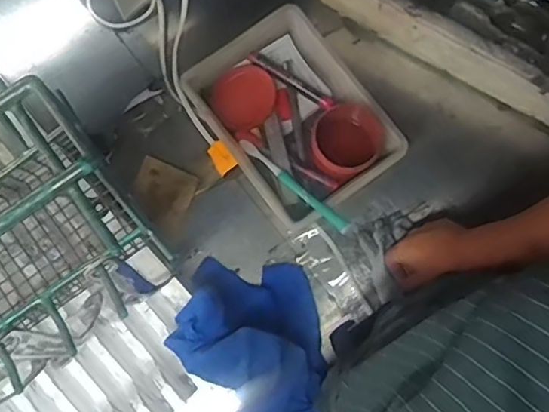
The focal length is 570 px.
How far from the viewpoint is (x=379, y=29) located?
0.746 meters

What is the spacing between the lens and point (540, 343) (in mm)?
298

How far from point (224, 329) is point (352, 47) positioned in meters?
0.422

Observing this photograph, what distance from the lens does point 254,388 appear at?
0.590 m

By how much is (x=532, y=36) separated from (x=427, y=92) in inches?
5.45

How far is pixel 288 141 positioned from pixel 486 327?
1.441 feet

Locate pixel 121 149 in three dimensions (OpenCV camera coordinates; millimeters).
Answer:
(-200, -74, 751)

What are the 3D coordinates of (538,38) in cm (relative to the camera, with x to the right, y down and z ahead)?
(32.0, -20.2, 71.2)

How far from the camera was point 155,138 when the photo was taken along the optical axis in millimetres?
749

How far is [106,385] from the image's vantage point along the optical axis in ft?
2.106

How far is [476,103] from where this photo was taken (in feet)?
2.492

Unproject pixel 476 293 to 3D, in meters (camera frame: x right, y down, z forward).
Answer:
(0.138, 0.060, 0.395)

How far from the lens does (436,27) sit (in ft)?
2.261

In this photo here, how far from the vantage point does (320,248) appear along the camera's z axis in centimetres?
72.5

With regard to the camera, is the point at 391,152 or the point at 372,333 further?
the point at 391,152

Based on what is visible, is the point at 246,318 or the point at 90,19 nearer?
the point at 246,318

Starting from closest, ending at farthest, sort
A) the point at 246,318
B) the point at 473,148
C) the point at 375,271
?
1. the point at 246,318
2. the point at 375,271
3. the point at 473,148

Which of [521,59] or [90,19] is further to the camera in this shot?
[90,19]

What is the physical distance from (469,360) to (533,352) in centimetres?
4.3

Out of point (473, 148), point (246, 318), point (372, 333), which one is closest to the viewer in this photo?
point (372, 333)

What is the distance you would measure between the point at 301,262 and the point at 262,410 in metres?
0.195

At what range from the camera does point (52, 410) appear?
636 mm

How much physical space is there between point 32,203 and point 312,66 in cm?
51.7
